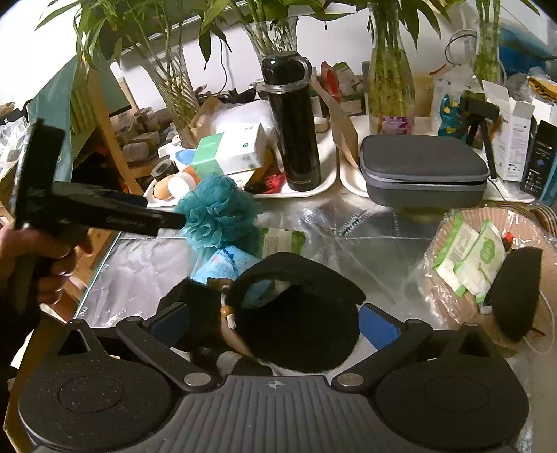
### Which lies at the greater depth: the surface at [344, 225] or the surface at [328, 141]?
The surface at [328, 141].

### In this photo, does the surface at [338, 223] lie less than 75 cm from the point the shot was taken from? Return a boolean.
True

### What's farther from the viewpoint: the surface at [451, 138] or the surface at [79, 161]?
The surface at [79, 161].

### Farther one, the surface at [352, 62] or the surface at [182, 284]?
The surface at [352, 62].

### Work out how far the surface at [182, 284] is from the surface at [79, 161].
66.4 cm.

